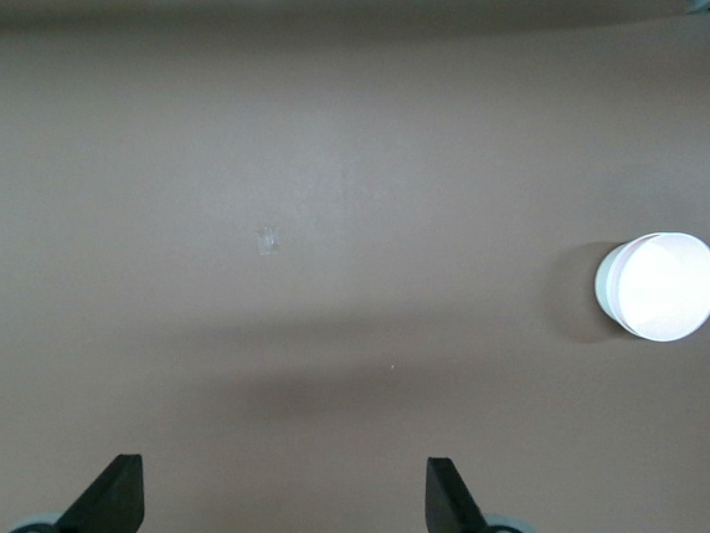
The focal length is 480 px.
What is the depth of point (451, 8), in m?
0.537
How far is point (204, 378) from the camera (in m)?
0.569
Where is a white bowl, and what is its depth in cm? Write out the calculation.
Location: (653, 278)
Endpoints: (652, 234), (652, 339)
Apparent size = 339 - 234 = 105 px
Physical size ≈ 11.8 cm
Distance = focal length · physical size / apparent size = 480 · 11.8 / 105 = 53.9 cm
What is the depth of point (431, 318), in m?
0.567
